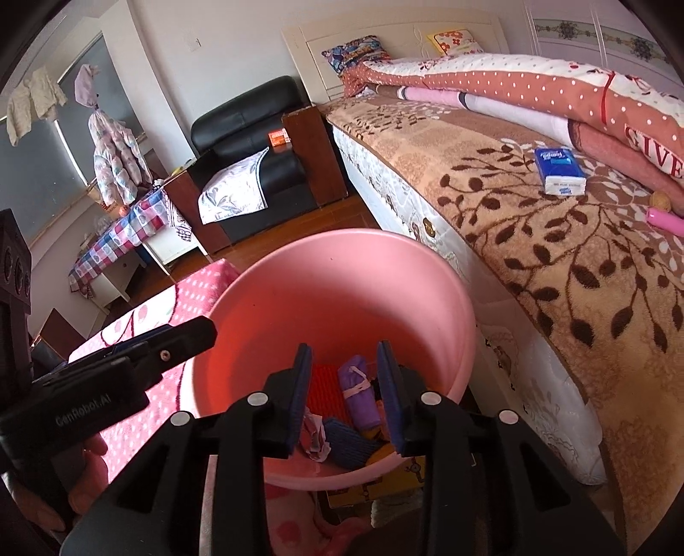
> depth of the spot at pixel <412, 98>
Round it.
0.75 meters
> How far is it from the spot at pixel <315, 322> over to the spot at pixel <356, 456>? Round it.
0.18 meters
> Looking at this photo, what's the depth of the spot at pixel <522, 401>? Round it.
0.26 meters
> How far from the camera would you say the spot at pixel <315, 322> is? Round it.
0.31 meters
> Depth-wise, the spot at pixel <356, 456> or the spot at pixel <235, 142>: which comes first?
the spot at pixel <356, 456>
> Does the gap between the lens and the spot at pixel <341, 251> exceed 0.63 meters?
no
